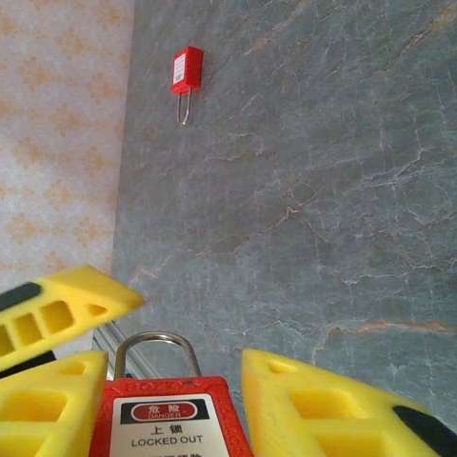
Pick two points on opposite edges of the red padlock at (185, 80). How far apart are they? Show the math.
Actual size ≈ 8.8 cm
Edge pixels: (182, 124), (189, 47)
Size in pixels = √((189 − 182)² + (124 − 47)²) = 77 px
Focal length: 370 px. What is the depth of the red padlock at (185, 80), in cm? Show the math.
Depth = focal length × actual size ÷ size in pixels = 370 × 8.8 ÷ 77 = 42.3 cm
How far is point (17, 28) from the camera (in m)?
0.65
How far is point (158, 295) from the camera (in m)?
0.51
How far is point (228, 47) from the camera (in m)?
0.39
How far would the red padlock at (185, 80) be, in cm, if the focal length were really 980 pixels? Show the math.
Depth = focal length × actual size ÷ size in pixels = 980 × 8.8 ÷ 77 = 112.0 cm
